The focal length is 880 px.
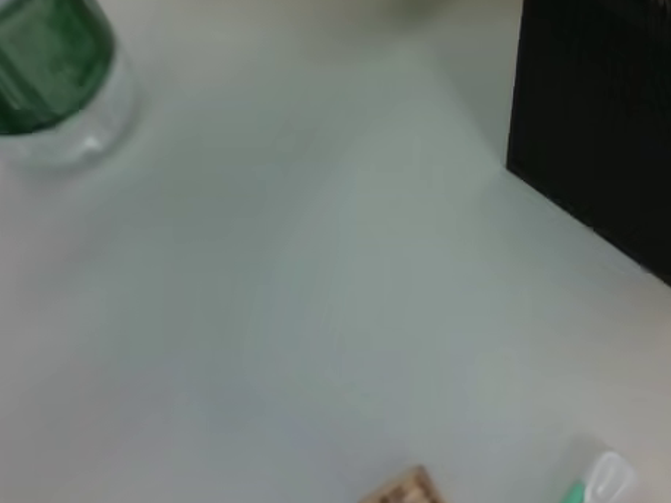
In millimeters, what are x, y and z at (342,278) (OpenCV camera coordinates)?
(2, 9, 289)

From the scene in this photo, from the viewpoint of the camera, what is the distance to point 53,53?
0.27 metres

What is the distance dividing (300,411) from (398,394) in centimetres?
3.1

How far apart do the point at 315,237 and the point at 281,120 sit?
0.05 metres

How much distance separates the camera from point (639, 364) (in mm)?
264

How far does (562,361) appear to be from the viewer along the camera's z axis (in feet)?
0.88

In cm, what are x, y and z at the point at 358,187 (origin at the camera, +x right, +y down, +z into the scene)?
(0.8, -2.2, 30.2)

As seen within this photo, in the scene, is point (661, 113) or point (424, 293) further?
point (424, 293)

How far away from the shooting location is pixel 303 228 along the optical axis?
29.8cm

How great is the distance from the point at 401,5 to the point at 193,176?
0.335 feet

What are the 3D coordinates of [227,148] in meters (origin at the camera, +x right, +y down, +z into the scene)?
(-0.038, -0.037, 0.316)

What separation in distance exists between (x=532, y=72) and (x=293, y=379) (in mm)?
117

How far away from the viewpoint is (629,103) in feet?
0.72

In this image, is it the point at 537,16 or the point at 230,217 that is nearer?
the point at 537,16

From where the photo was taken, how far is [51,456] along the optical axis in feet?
0.91

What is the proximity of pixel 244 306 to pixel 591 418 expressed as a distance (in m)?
0.11

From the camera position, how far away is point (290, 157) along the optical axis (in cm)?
31.1

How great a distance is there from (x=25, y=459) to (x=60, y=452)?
0.01 metres

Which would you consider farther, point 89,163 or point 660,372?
point 89,163

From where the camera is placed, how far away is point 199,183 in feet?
1.02

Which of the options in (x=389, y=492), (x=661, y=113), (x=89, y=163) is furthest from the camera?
(x=89, y=163)

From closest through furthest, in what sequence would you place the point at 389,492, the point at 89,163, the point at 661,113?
1. the point at 661,113
2. the point at 389,492
3. the point at 89,163

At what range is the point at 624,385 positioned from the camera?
263 mm
